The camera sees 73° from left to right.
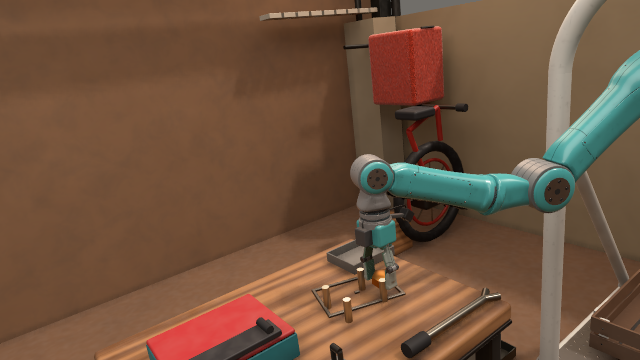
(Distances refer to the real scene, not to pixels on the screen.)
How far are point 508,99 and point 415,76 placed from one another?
0.607 metres

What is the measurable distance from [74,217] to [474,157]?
102.18 inches

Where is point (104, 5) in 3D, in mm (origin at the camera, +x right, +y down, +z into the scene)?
(-1192, -965, 2387)

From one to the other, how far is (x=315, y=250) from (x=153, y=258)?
1063 millimetres

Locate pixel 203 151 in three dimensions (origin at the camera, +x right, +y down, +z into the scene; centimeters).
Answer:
(-77.3, -18.9, 286.2)

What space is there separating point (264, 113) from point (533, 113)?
1763 millimetres

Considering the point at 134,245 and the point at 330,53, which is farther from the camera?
the point at 330,53

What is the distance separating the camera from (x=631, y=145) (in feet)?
7.439

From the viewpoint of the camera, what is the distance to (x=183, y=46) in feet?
8.782

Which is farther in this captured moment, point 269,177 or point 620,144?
point 269,177

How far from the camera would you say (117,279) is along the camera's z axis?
2.663m

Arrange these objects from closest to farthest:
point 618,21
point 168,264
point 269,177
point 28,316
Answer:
point 618,21
point 28,316
point 168,264
point 269,177

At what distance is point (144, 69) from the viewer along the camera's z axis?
2.563 metres

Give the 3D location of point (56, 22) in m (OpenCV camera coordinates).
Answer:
(-1.385, -0.828, 2.268)

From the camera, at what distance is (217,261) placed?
118.54 inches

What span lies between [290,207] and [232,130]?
77.5 centimetres

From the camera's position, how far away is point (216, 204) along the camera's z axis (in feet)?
9.774

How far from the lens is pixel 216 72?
282.9 cm

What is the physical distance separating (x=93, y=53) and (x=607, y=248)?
262.2cm

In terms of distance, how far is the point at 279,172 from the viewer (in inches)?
127.74

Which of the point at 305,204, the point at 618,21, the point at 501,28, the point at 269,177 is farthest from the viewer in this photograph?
the point at 305,204

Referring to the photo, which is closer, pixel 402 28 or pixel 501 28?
pixel 501 28

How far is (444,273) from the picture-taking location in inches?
98.58
